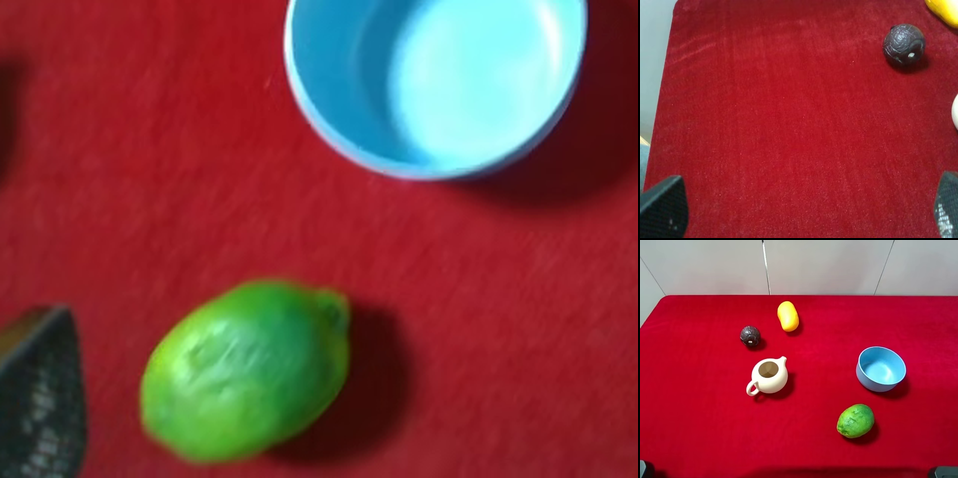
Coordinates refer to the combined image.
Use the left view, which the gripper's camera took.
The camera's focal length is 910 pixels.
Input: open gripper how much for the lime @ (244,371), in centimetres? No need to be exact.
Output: 6
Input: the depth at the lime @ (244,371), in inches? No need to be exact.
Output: 13
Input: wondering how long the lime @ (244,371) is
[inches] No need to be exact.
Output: 3
